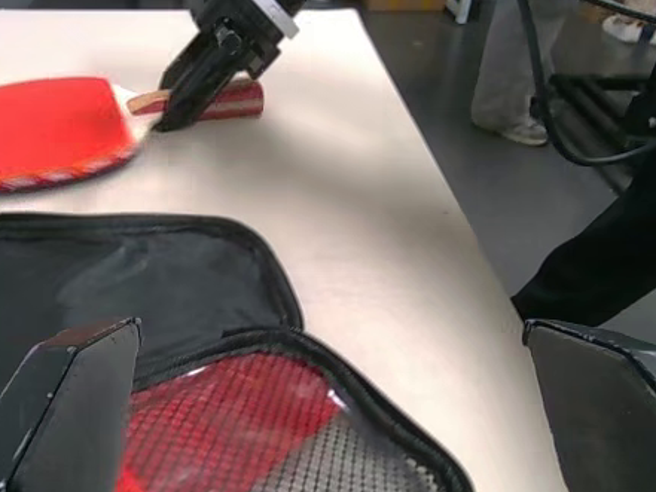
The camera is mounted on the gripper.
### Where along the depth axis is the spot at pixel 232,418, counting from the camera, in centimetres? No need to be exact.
Approx. 22 centimetres.

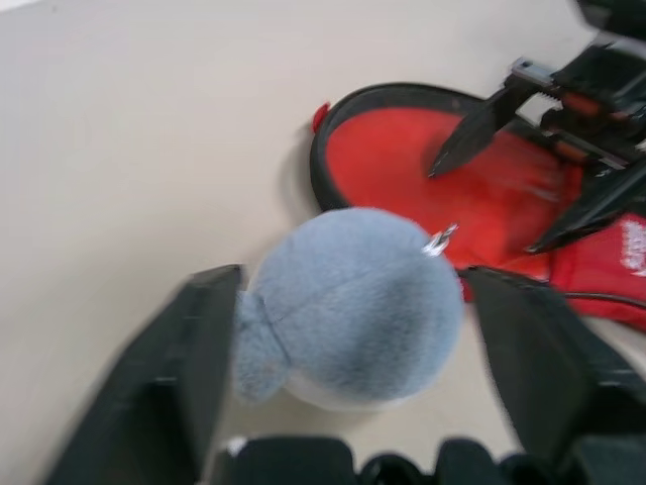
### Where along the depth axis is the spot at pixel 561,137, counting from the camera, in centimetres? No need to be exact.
Approx. 21 centimetres.

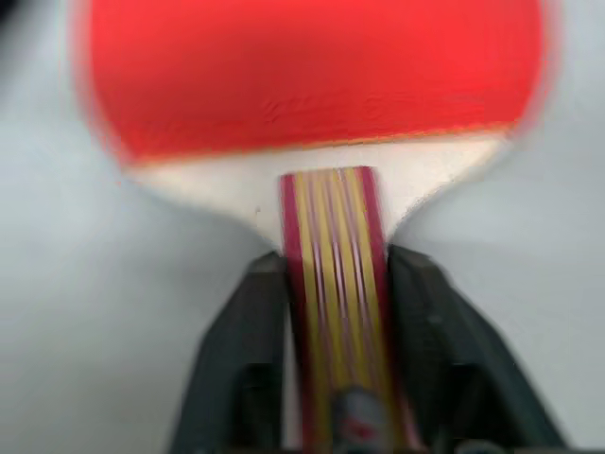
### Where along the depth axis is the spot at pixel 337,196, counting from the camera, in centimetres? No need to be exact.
Approx. 9 centimetres.

